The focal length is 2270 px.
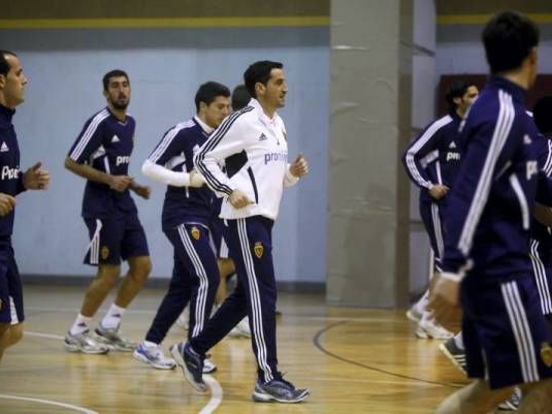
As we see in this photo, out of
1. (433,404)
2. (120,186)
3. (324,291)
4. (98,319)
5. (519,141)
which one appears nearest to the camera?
(519,141)

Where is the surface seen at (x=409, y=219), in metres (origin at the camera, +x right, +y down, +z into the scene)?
(1.47, 0.14, 25.01)

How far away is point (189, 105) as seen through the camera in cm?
2790

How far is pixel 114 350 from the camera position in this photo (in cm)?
1759

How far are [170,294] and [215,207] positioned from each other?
2.27 feet

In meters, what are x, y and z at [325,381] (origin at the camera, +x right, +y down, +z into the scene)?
(0.33, 1.15, 14.95)

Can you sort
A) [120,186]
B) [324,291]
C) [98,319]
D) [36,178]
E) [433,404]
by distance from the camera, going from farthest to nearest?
1. [324,291]
2. [98,319]
3. [120,186]
4. [433,404]
5. [36,178]

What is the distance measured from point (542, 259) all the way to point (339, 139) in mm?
12743

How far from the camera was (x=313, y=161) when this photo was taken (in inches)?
1074

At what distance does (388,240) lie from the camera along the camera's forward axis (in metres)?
24.4

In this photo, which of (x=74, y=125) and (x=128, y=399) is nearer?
(x=128, y=399)

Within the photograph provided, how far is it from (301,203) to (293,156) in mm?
656

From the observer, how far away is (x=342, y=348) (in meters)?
18.4

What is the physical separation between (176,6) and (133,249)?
10685 mm

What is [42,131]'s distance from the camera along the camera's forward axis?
2852 cm

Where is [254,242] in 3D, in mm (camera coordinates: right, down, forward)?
(-126, 204, 13148)

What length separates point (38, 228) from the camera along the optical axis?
2868cm

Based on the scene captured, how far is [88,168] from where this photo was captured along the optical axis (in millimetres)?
17229

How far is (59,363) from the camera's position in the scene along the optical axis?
53.3ft

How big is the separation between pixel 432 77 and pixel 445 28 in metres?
0.75

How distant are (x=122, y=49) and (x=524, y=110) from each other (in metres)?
20.3

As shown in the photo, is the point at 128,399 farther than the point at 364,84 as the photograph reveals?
No
